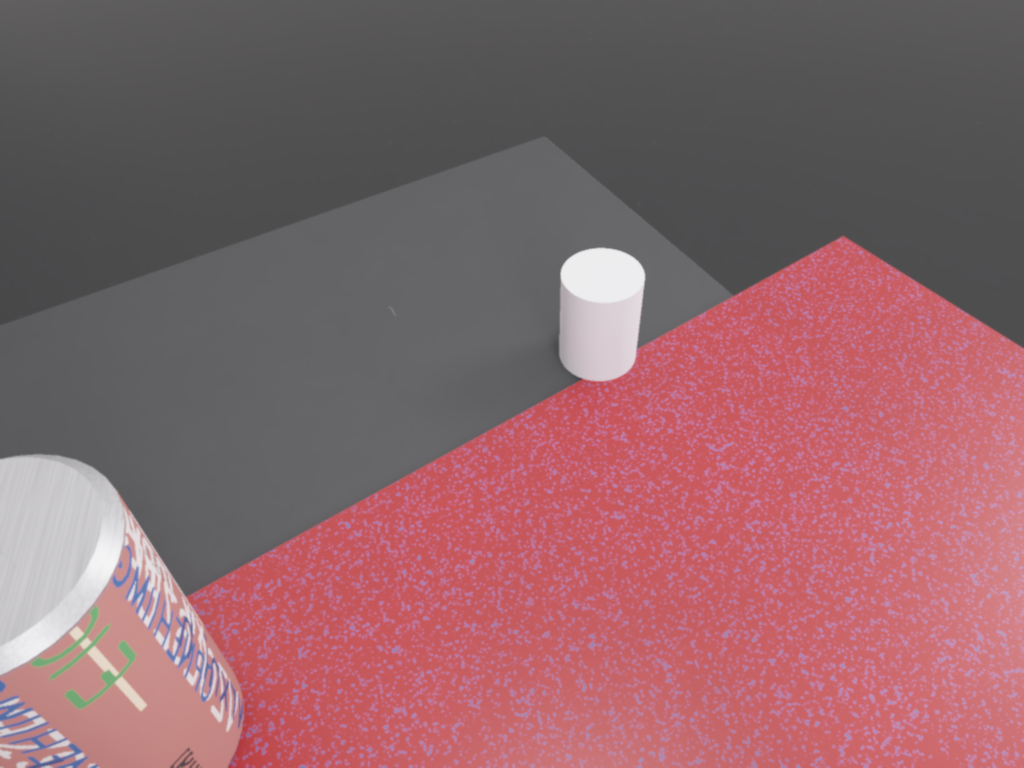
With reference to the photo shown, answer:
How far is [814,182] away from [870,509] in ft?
6.440

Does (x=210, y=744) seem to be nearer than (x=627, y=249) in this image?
Yes

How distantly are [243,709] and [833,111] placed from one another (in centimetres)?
245.0

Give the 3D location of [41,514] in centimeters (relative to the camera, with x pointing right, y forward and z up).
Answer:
(-11.8, 20.9, -3.3)

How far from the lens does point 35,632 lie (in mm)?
189

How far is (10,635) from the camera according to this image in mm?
187

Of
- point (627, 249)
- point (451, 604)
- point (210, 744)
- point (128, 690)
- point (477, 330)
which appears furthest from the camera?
point (627, 249)

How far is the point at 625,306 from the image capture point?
0.368m

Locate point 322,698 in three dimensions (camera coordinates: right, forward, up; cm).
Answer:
(-6.8, 30.0, -11.3)

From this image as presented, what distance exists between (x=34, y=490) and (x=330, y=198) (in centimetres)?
201.1

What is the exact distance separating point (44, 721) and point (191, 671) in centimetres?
4.8

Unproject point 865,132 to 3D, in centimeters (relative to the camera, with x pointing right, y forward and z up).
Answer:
(96.1, 227.4, 68.3)

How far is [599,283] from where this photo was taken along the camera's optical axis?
0.372 metres

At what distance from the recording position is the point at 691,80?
2.491m

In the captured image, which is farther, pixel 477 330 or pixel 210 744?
pixel 477 330

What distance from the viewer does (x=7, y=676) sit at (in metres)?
0.187

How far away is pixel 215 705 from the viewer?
266mm

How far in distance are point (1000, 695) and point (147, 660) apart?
11.03 inches

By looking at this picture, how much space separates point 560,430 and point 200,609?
0.167 m

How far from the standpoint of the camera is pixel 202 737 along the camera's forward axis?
26.0 centimetres

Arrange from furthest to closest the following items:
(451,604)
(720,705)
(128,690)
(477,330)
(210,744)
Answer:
1. (477,330)
2. (451,604)
3. (720,705)
4. (210,744)
5. (128,690)

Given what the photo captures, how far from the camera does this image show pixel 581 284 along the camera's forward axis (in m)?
0.372

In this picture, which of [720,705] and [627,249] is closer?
[720,705]
